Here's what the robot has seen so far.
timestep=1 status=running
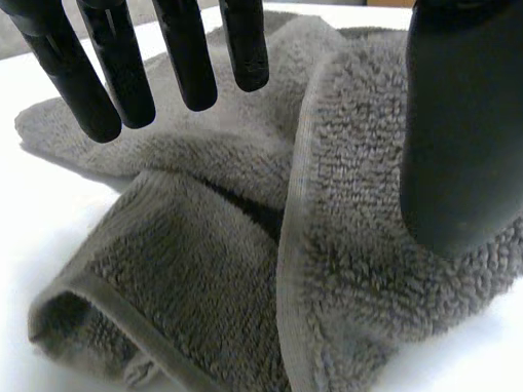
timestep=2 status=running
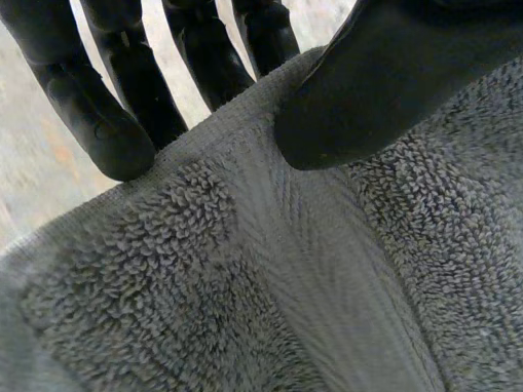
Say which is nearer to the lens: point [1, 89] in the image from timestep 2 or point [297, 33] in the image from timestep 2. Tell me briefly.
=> It's point [1, 89] in the image from timestep 2.
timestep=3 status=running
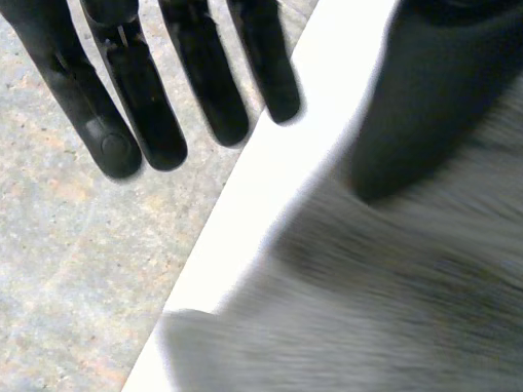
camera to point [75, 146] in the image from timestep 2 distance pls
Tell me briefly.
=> Point [75, 146] in the image from timestep 2 sits about 60.7 cm away.
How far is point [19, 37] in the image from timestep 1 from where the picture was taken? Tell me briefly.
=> I'd say 62.6 cm.
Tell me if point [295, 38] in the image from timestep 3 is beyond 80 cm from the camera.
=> No
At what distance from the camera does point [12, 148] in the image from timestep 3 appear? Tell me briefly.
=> It's about 39.5 cm away.
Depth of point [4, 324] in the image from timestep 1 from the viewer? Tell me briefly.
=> Its depth is about 18.5 cm.
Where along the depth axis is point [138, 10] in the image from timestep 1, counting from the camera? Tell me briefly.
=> It's 75.7 cm away.
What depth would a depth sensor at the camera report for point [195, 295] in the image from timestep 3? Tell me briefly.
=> That's 39.1 cm.
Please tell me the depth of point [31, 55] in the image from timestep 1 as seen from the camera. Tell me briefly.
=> Estimated at 62.4 cm.
